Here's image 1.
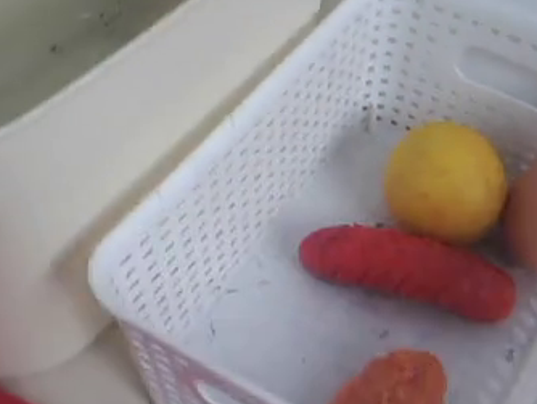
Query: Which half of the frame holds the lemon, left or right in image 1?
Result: right
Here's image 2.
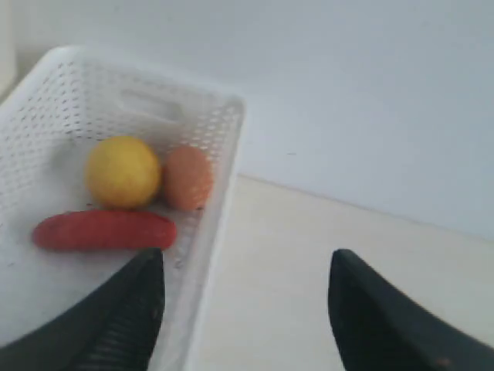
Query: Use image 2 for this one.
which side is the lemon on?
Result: left
